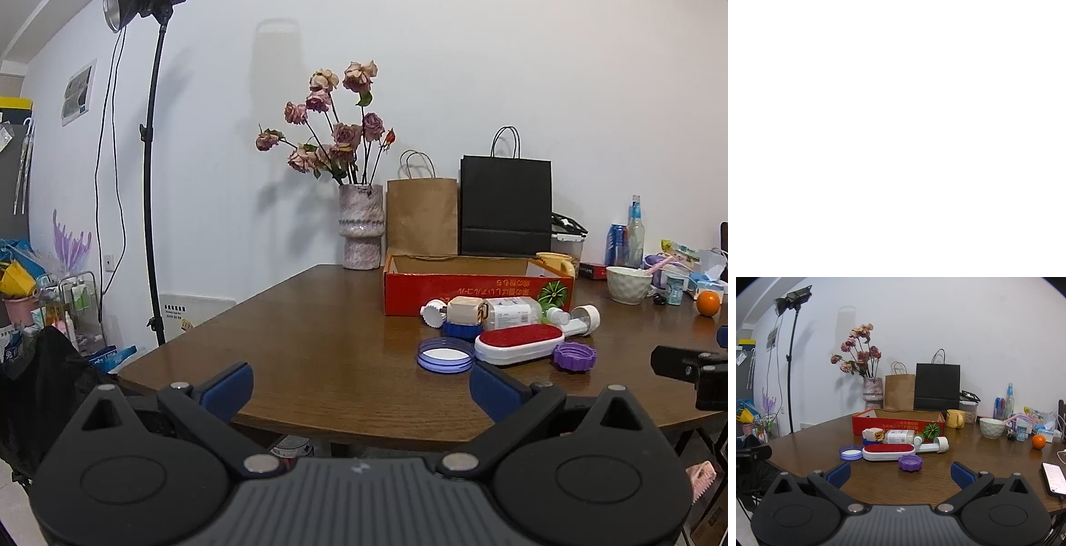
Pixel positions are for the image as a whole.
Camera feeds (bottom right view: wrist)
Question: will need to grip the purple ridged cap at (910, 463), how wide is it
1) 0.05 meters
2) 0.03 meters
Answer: 1

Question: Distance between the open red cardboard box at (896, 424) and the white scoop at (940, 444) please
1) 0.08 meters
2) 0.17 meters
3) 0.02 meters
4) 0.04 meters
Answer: 2

